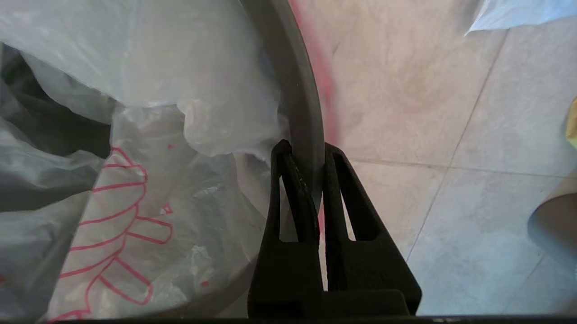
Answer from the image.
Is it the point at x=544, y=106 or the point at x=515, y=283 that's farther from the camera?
The point at x=515, y=283.

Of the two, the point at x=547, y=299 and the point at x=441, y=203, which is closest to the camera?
The point at x=441, y=203.

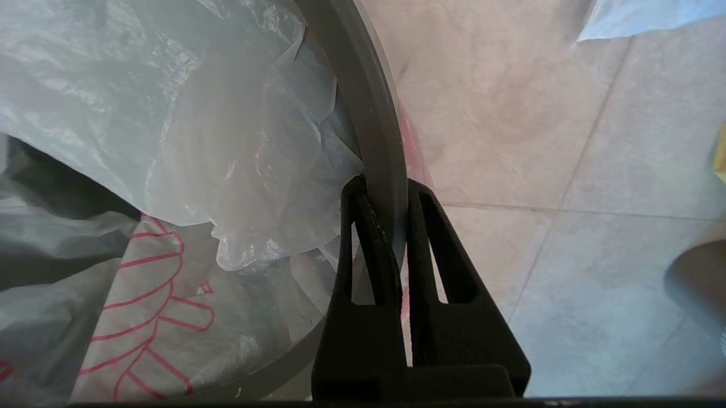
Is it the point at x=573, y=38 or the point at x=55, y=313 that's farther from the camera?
The point at x=573, y=38.

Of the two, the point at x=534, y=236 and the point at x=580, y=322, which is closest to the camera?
The point at x=534, y=236.

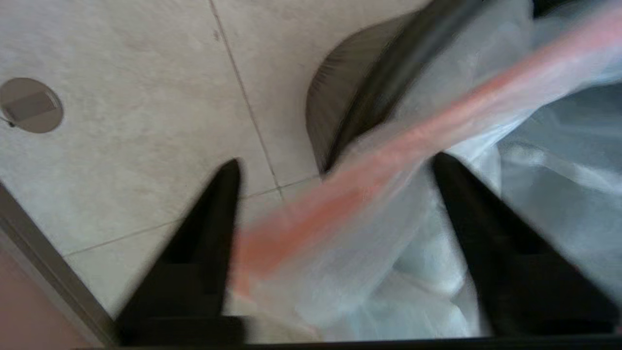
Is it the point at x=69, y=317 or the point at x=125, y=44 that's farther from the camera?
The point at x=69, y=317.

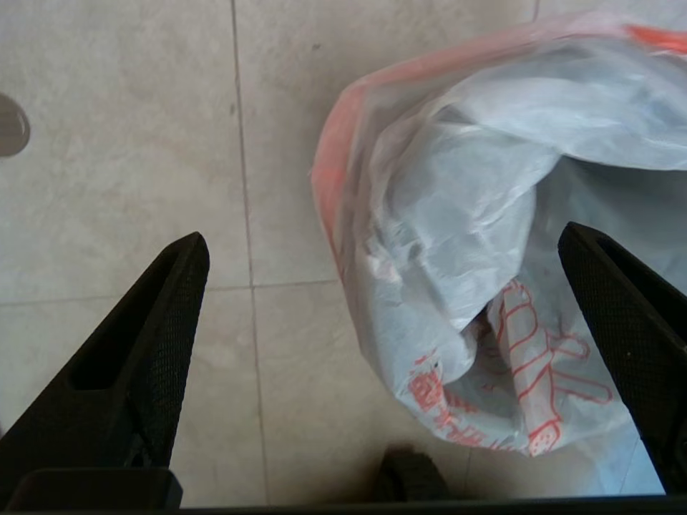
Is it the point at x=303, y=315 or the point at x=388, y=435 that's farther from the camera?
The point at x=388, y=435.

